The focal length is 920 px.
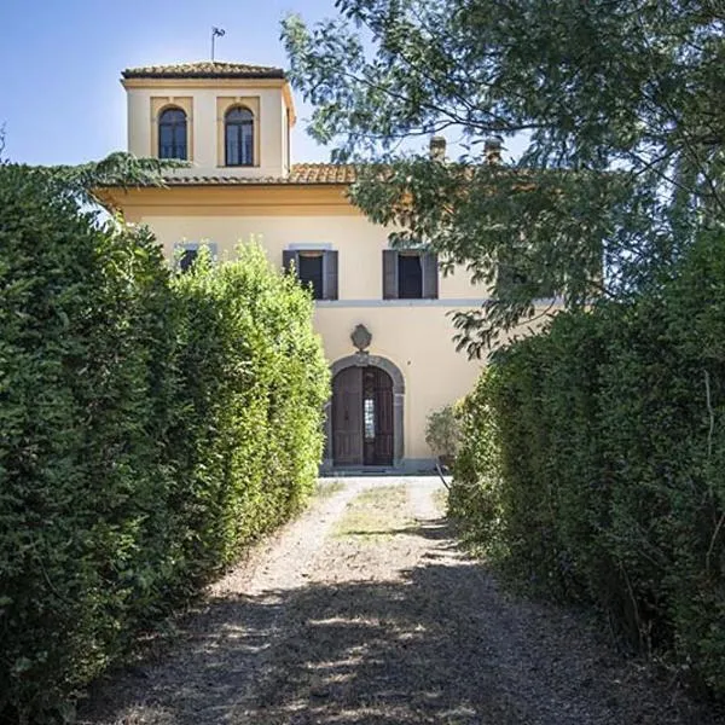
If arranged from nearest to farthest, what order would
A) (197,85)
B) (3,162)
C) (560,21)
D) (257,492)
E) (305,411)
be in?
(3,162), (560,21), (257,492), (305,411), (197,85)

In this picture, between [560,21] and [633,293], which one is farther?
[560,21]

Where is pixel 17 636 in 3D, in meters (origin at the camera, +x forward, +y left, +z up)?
(3.47, 1.30, -1.03)

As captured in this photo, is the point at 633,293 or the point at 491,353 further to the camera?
the point at 491,353

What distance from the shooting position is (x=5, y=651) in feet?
11.2

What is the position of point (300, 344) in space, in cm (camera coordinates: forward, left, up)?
(1202, 81, 23)

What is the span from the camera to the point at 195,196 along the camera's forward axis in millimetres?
21406

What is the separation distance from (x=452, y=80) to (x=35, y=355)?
15.0ft

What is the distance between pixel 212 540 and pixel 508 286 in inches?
113

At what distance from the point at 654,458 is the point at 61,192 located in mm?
2817

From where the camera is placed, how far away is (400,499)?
14.2 metres

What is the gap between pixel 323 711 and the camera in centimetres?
409

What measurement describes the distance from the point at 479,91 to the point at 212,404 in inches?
122

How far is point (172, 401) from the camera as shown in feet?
17.6

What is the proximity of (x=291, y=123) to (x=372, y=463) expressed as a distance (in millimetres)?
9037

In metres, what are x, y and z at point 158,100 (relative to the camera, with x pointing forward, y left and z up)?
(21.95, 4.86, 6.25)

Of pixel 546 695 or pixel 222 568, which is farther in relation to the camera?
pixel 222 568

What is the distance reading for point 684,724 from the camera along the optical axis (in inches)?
149

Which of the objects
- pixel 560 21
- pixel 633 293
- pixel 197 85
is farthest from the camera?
pixel 197 85

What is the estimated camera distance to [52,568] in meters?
3.51

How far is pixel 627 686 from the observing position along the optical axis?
4.44m

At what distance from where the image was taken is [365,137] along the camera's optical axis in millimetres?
7527

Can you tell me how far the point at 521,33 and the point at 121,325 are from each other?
338 centimetres
